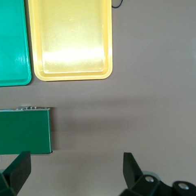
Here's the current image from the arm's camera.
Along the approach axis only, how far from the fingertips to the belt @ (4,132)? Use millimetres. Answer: 348 mm or so.
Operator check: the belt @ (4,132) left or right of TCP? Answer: Easy: left.
